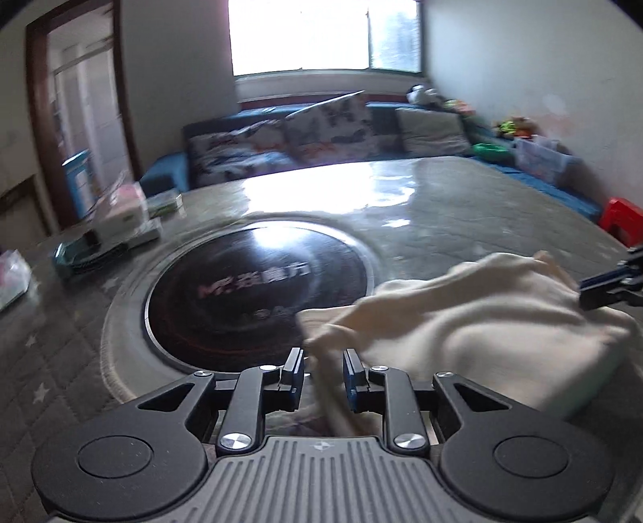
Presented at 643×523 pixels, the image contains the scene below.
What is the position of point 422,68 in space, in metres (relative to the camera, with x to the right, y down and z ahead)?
(1.101, -2.383, 2.537)

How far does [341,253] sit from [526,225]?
29.0 cm

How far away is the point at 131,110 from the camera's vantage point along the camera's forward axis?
1.456m

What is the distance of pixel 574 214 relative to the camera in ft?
1.361

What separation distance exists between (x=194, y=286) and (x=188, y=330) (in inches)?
2.50

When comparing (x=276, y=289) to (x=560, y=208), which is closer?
(x=276, y=289)

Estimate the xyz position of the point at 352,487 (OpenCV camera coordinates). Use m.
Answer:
(0.005, 0.039, 0.047)

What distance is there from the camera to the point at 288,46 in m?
2.133

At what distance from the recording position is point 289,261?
31.1 centimetres

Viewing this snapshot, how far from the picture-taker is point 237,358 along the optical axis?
20.9cm

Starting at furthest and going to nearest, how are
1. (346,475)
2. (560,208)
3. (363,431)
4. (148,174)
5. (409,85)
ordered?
(409,85)
(148,174)
(560,208)
(363,431)
(346,475)

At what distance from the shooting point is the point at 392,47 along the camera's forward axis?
2.369 meters

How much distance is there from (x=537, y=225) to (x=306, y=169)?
43.8 centimetres

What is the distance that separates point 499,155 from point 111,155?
453.6 cm

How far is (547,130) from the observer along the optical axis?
5.088ft

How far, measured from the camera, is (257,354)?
0.698 feet

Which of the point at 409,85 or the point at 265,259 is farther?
the point at 409,85

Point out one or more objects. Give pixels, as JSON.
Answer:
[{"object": "bright window", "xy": [321, 36]}, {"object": "round dark glass cooktop", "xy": [257, 290]}]
